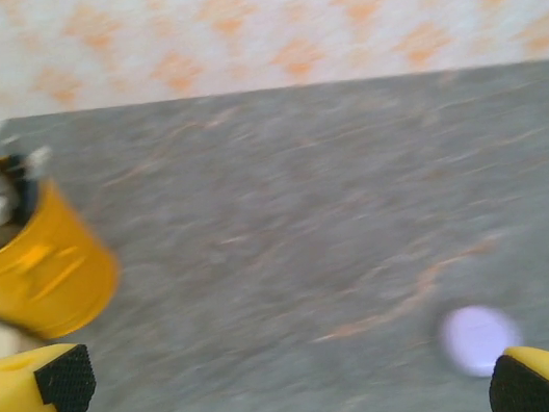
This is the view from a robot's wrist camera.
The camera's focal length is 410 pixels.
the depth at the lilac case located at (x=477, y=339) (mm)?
About 276 mm

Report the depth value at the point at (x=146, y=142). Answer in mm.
About 469 mm

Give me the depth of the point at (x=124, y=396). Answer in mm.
About 299 mm

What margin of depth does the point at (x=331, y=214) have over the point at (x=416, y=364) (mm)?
About 90 mm

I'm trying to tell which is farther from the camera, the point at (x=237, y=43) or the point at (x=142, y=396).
The point at (x=237, y=43)

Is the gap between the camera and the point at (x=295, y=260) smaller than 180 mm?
No

